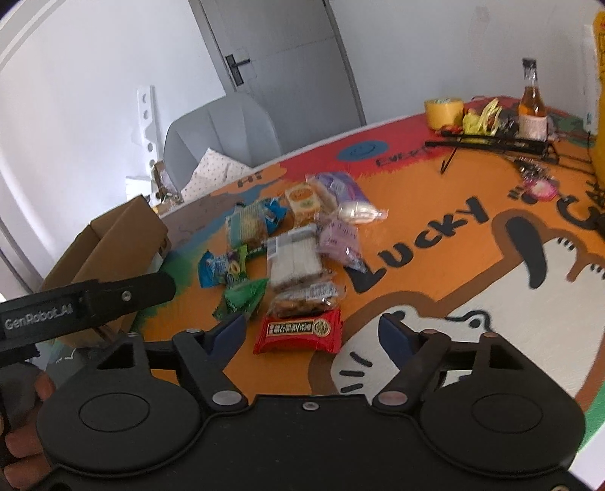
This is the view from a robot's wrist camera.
red pack (x, y) - <299, 331>
the green pack seen at <242, 297> distance to camera - 230 mm
Distance (the spot at pixel <118, 102>, the spot at pixel <221, 152>) - 1222 mm
can see the box - True
